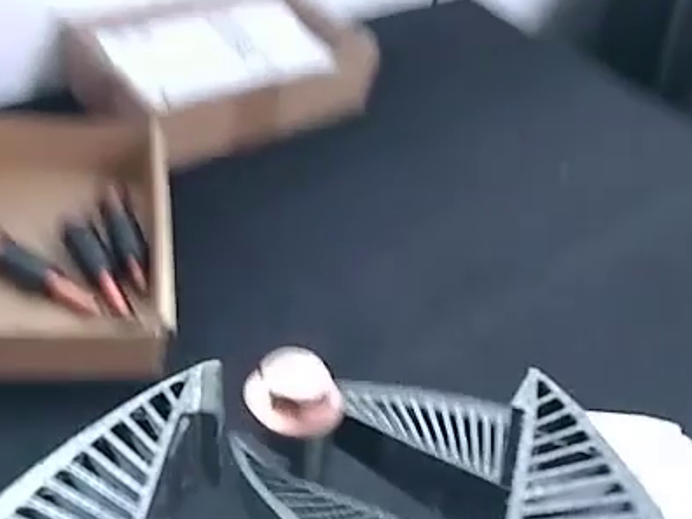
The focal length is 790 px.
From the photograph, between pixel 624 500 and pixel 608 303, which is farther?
pixel 608 303

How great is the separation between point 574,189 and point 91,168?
346 mm

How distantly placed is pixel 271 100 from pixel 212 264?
0.142 m

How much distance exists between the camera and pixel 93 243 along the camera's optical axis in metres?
0.405

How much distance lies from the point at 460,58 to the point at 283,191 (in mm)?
270

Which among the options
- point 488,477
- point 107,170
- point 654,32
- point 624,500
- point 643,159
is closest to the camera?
point 624,500

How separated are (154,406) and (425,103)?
54.5 cm

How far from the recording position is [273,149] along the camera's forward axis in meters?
0.544

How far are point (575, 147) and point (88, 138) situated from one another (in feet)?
1.259

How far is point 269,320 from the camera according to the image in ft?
1.421

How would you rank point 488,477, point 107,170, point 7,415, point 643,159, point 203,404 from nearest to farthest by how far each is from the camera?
point 203,404 → point 488,477 → point 7,415 → point 107,170 → point 643,159

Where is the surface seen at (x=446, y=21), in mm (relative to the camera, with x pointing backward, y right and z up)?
(-752, 93, 222)

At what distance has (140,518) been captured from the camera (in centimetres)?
9.5

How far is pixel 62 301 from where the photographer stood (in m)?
0.386

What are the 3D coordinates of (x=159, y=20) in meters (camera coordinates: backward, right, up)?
(-0.556, -0.132, 0.171)

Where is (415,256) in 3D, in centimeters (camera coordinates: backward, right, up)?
(-50.1, 4.3, 0.2)

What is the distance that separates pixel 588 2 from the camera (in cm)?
105.0

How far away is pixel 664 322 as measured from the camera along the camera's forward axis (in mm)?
515

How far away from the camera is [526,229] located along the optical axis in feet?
1.803

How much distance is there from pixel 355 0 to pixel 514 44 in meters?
0.153

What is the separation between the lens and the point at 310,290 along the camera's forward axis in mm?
457

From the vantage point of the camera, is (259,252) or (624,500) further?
(259,252)

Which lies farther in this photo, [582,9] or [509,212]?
[582,9]
